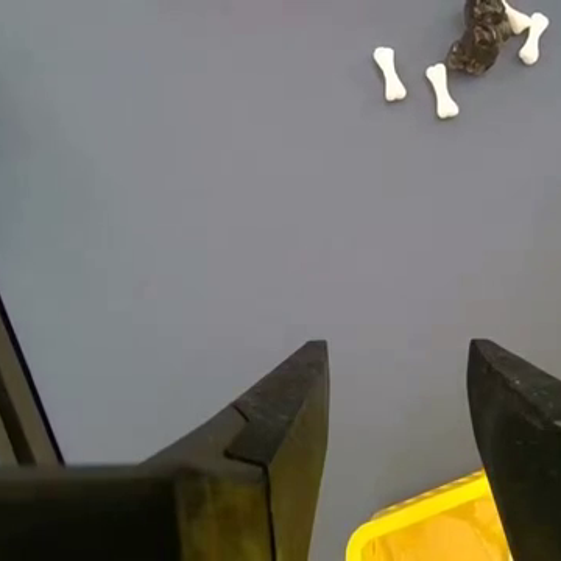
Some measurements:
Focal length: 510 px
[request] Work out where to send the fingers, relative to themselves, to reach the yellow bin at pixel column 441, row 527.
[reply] 0.023 meters to the right; 0.107 meters down; 0.058 meters forward
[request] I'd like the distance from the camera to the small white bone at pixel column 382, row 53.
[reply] 0.228 meters
